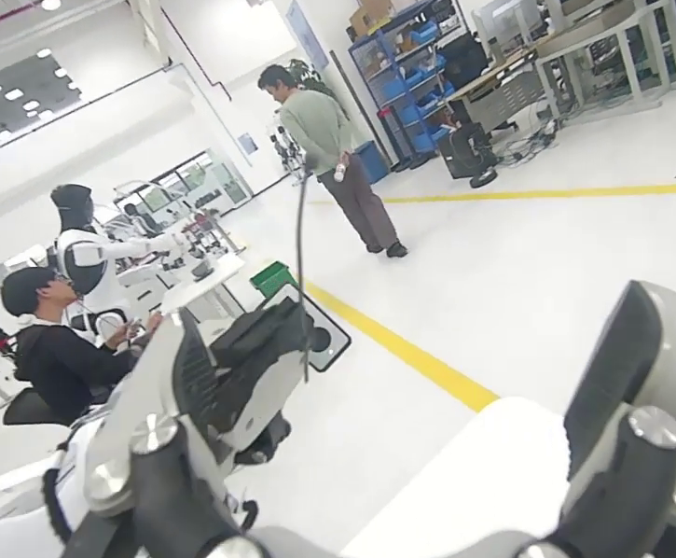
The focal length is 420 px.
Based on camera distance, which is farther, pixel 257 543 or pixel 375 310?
pixel 375 310

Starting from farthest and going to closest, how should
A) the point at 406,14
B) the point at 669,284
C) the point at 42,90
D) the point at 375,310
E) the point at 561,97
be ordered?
the point at 42,90
the point at 406,14
the point at 561,97
the point at 375,310
the point at 669,284

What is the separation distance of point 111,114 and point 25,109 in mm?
980

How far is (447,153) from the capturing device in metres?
3.810

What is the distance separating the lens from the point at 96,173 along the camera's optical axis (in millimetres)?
6249

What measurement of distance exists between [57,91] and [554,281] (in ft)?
22.603

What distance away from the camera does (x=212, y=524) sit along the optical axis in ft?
0.229

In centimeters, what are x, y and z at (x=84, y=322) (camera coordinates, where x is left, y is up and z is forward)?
(143.7, -25.3, 263.5)

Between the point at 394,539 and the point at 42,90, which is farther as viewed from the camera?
the point at 42,90

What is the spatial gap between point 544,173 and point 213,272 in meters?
2.501

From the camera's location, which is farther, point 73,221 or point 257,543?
point 73,221

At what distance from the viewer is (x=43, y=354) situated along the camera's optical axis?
1.912 m

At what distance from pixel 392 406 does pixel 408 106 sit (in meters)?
3.943

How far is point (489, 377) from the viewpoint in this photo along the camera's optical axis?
5.074 ft

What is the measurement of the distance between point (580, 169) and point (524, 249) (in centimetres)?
97.3

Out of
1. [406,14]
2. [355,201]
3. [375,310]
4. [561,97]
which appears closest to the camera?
[375,310]

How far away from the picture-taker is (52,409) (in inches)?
76.64

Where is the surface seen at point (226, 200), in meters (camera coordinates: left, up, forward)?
(1.636, 1.198, 6.625)

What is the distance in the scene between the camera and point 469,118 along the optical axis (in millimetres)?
3712

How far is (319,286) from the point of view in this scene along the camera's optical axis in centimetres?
340.8

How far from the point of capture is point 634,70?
2.811 meters

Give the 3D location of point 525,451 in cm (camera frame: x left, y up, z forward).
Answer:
(-23.0, -20.9, 47.5)

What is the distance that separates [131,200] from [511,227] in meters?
5.506
